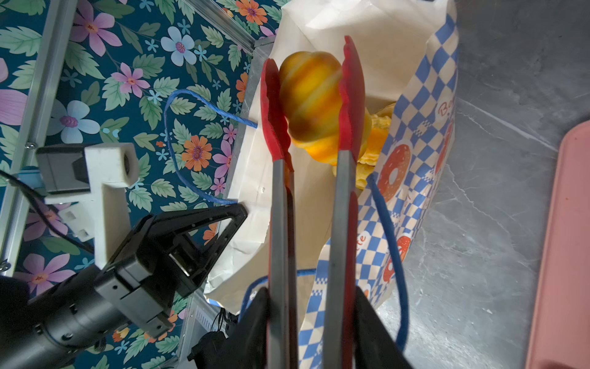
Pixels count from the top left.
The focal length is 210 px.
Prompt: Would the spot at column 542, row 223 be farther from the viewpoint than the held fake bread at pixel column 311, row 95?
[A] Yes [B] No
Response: [A] Yes

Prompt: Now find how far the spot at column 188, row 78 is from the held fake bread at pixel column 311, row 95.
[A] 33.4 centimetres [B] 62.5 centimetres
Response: [B] 62.5 centimetres

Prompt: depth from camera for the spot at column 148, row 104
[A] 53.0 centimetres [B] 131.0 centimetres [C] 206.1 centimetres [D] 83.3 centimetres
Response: [A] 53.0 centimetres

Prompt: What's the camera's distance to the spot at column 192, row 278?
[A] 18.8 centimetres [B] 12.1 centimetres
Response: [A] 18.8 centimetres

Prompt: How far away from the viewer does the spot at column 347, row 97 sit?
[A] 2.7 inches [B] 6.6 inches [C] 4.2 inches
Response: [C] 4.2 inches

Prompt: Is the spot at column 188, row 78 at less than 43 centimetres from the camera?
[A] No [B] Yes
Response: [A] No

